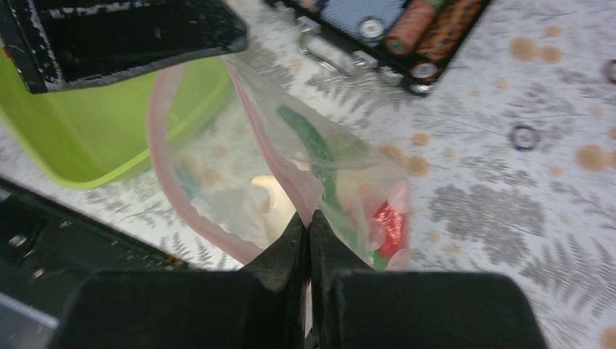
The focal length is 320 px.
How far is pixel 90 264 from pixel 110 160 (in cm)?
14.6

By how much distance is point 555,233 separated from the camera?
416 millimetres

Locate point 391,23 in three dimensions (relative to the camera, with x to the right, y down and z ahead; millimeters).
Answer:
(114, -219, 443)

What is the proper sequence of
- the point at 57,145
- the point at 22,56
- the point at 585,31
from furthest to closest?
the point at 585,31 > the point at 57,145 > the point at 22,56

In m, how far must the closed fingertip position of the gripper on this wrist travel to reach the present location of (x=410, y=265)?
0.308

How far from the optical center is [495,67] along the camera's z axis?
45.7 cm

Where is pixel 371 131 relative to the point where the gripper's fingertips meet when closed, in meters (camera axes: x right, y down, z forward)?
(0.087, -0.084, 0.297)

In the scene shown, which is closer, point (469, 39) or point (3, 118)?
point (3, 118)

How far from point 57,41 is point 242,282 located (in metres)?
0.105

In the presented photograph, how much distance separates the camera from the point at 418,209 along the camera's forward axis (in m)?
0.427

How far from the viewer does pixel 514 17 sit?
0.469 metres

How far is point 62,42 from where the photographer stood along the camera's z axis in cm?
9.5

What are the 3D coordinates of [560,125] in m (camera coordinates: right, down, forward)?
(0.354, -0.075, 0.440)

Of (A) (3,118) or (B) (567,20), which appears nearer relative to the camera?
(A) (3,118)

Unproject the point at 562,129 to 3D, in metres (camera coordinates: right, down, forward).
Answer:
(0.356, -0.069, 0.439)

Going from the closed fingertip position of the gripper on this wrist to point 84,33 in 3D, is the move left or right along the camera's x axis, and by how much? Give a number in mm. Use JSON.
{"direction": "left", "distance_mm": 71}

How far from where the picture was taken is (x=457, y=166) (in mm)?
435

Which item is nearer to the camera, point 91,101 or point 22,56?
point 22,56

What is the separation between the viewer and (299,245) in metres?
0.101

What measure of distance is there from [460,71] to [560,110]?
150mm

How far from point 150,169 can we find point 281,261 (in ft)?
1.401

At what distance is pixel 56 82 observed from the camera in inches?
3.81

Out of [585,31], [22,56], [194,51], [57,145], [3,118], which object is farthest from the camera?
[585,31]

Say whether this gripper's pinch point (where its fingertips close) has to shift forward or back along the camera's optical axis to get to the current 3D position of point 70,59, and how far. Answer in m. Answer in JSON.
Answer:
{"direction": "back", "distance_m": 0.051}

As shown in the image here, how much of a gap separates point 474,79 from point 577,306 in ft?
1.085

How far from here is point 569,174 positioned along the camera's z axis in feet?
1.405
